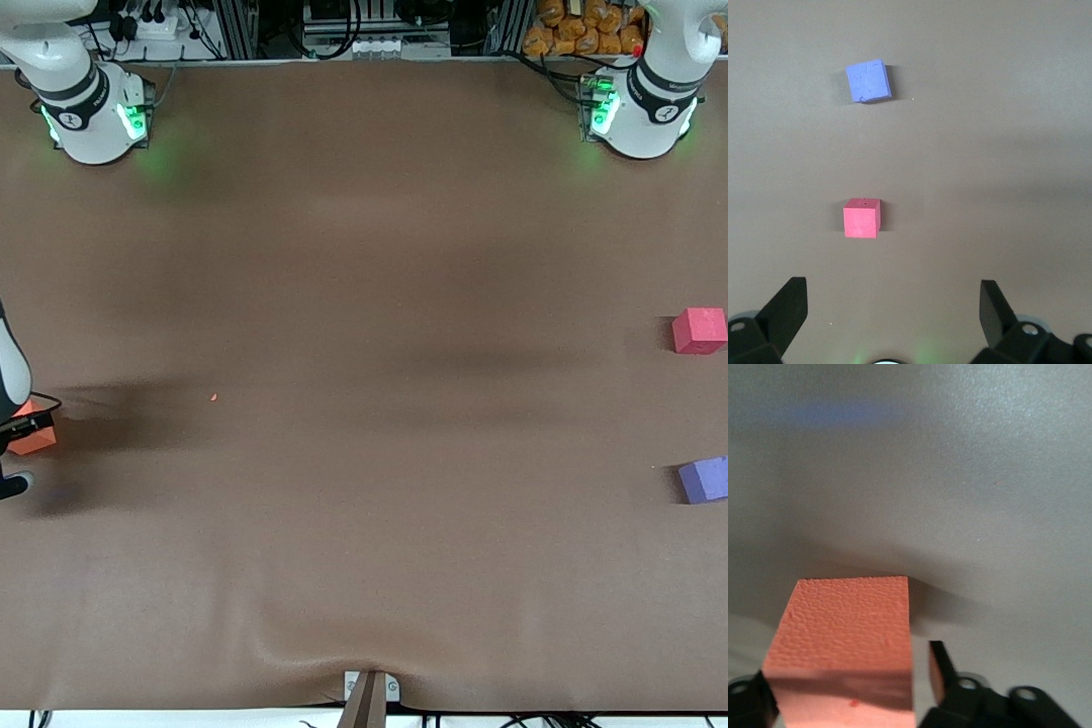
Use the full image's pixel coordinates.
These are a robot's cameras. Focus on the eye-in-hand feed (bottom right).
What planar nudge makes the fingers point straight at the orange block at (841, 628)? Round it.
1 centimetre left / 3 centimetres up
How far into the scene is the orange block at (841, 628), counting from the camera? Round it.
around 13 centimetres
